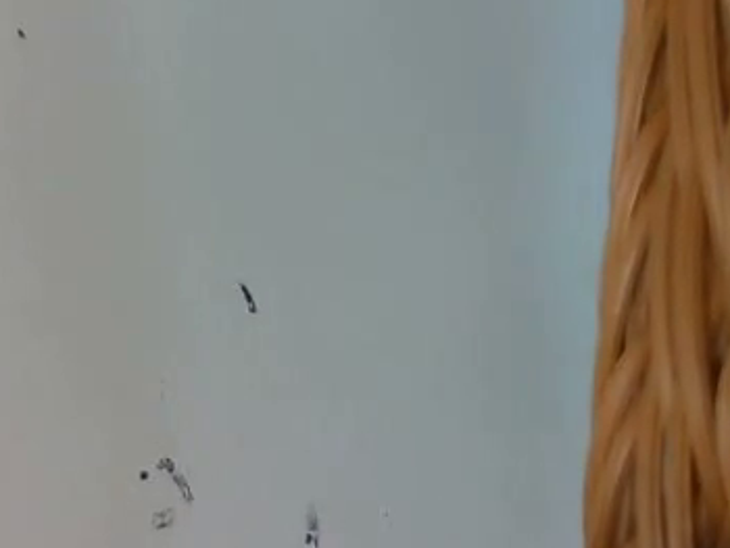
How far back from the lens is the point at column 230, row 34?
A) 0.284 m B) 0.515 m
A) 0.284 m

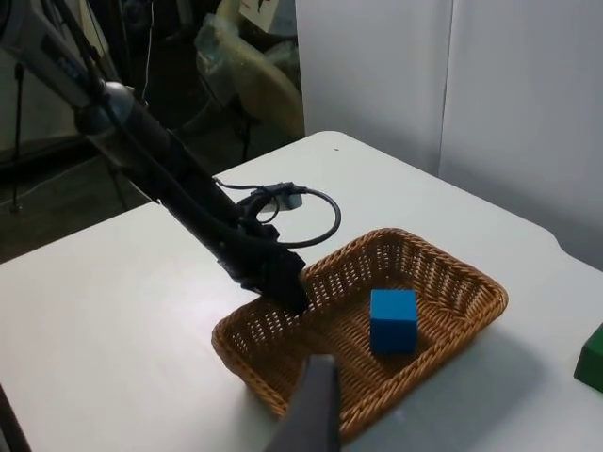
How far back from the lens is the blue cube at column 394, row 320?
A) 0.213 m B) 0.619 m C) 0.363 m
B) 0.619 m

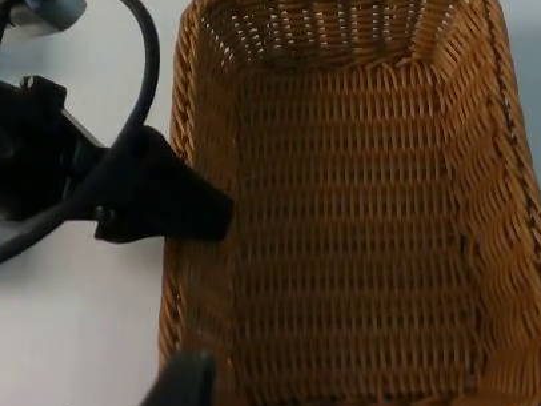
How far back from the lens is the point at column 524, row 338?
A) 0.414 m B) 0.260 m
A) 0.414 m

